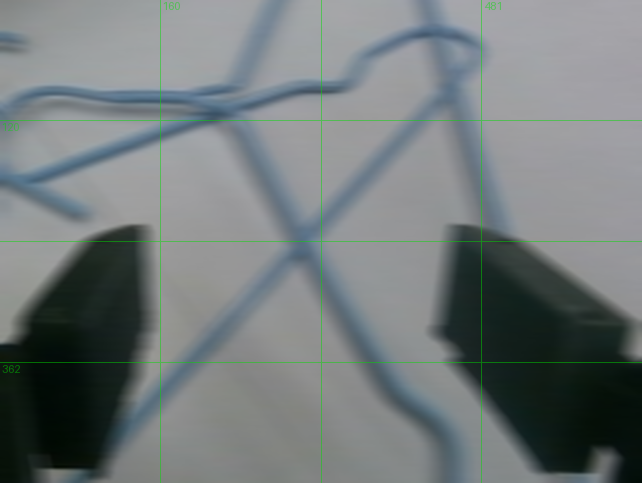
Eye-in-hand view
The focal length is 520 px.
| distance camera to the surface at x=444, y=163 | 22.3 cm. |
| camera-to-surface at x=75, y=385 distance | 6.6 cm. |
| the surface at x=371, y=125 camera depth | 22.7 cm. |
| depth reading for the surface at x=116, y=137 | 20.8 cm. |
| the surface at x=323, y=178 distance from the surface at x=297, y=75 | 5.5 cm. |
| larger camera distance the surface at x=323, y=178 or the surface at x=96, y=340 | The surface at x=323, y=178. |
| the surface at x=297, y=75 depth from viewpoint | 23.5 cm. |
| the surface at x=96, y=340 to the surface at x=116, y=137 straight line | 16.0 cm. |
